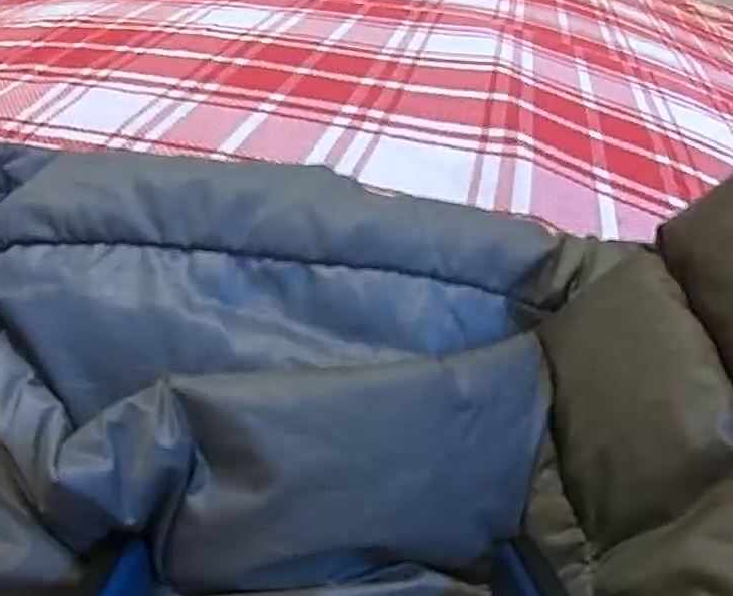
Prompt: What's the range from the camera to the jacket at (233, 349) in inches?
Response: Approximately 4 in

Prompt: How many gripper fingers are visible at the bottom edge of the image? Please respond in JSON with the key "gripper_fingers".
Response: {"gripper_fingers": 2}

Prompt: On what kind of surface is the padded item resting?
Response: It is resting on a red, white and pink plaid cloth.

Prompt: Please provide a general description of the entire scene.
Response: A padded, quilted item resembling a puffer jacket, in dark grey and olive-brown tones with a smooth, slightly shiny fabric, fills most of the view. It lies on a red, white and pink plaid cloth that is visible across the upper part of the image. The tips of two blue and black gripper fingers appear at the bottom edge.

Prompt: What is the distance between the camera and the spot at (181, 223) in inches?
Response: Approximately 5 in

